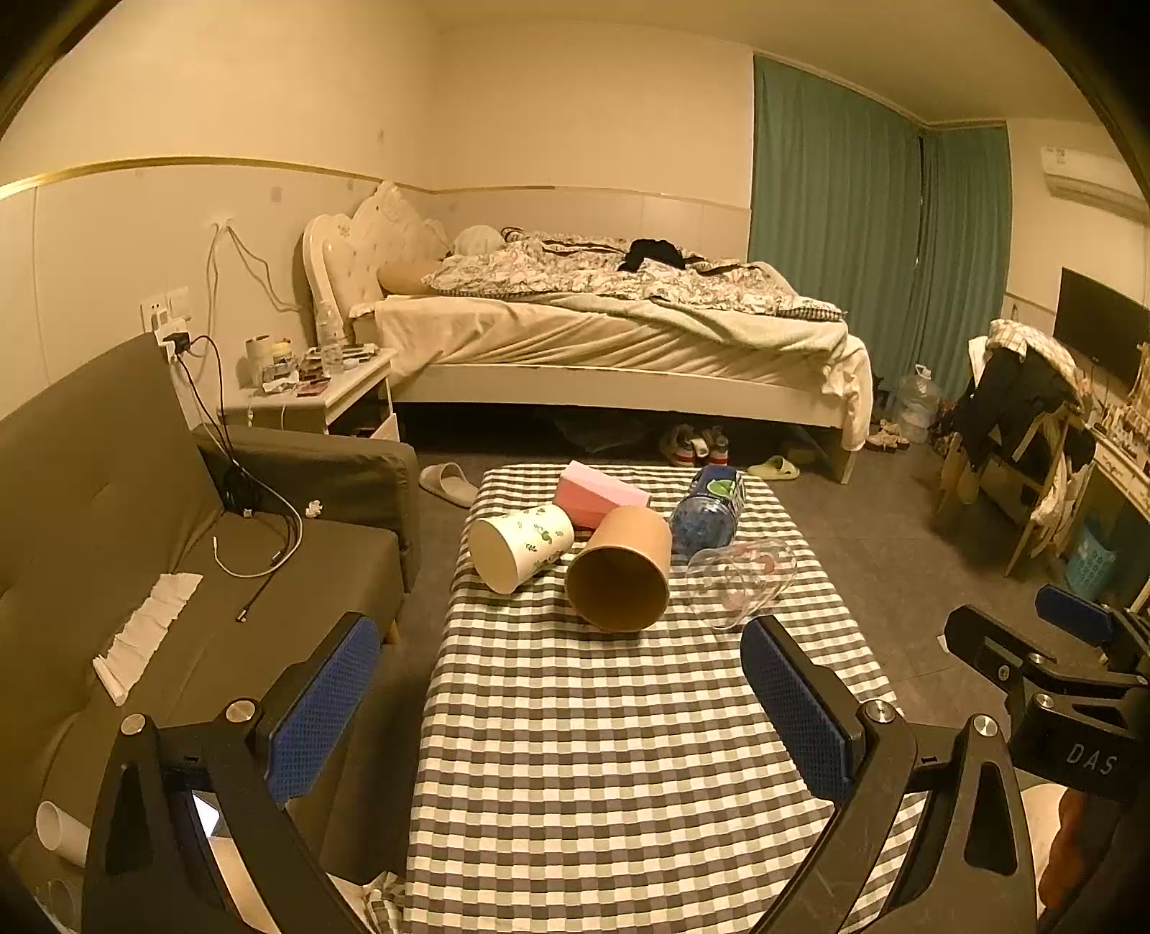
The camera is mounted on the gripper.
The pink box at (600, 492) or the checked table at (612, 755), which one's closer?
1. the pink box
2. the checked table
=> 2
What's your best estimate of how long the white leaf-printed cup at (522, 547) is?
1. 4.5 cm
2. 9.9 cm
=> 2
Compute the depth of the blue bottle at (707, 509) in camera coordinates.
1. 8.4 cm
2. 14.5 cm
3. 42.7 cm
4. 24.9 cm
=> 3
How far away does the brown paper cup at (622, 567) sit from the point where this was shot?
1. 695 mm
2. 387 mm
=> 2
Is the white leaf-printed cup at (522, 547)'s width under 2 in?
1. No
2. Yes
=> 1
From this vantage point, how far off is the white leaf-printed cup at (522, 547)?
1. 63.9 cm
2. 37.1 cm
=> 2
